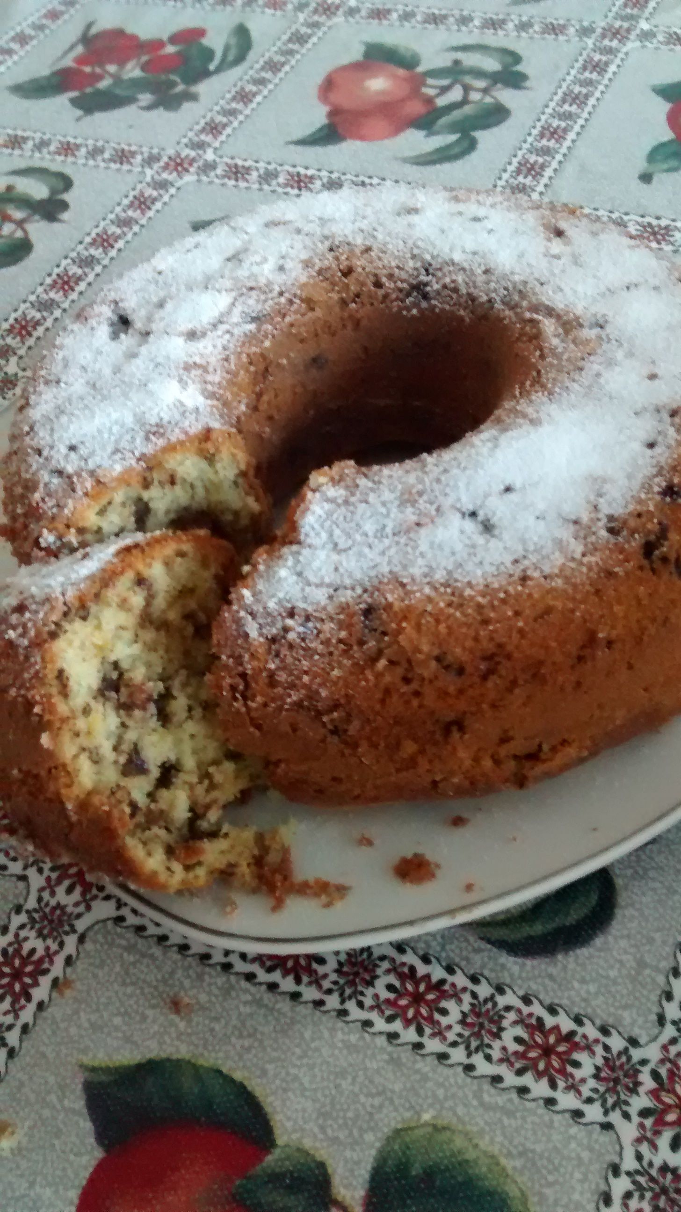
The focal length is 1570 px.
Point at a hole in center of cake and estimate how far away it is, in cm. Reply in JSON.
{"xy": [384, 371], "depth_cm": 45.1}
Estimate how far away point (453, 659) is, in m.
0.357
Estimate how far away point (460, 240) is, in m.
0.437
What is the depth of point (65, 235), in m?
0.572
